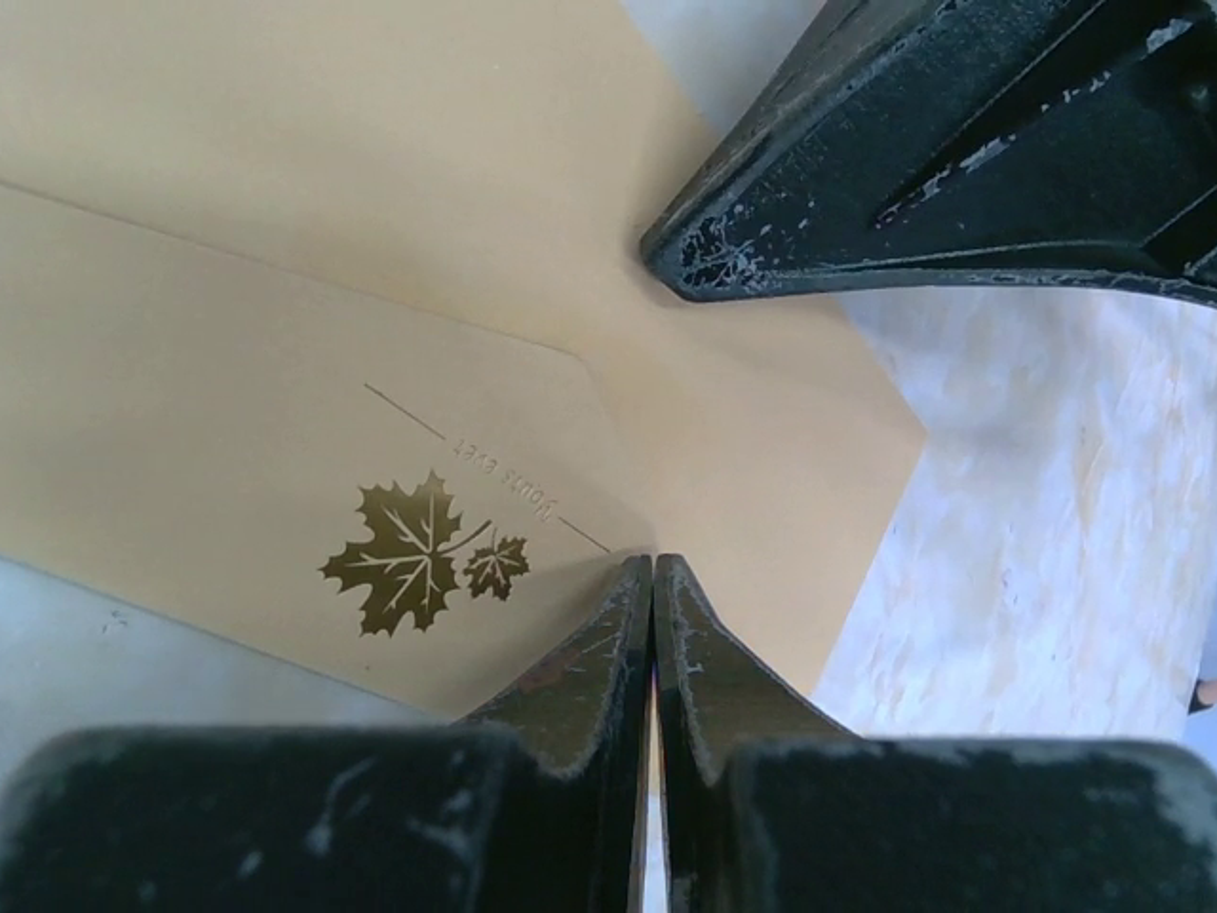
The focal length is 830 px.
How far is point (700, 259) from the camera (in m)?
0.131
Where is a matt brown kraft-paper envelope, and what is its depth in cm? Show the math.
Location: (191, 427)
Endpoints: (179, 617), (282, 273)
Apparent size = sqrt((282 - 179)**2 + (617 - 273)**2) = 359 px
Real size ~ 4.5 cm
Depth = focal length * real size / apparent size = 830 * 4.5 / 359 = 10.4 cm
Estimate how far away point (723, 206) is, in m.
0.125
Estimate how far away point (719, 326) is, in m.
0.159
